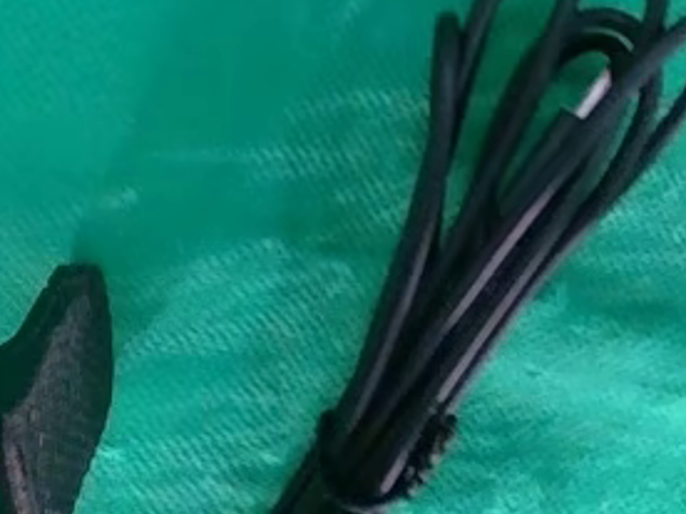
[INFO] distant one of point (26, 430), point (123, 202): point (123, 202)
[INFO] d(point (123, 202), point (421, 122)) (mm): 40
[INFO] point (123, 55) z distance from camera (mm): 138
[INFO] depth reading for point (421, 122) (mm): 144
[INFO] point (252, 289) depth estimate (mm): 146
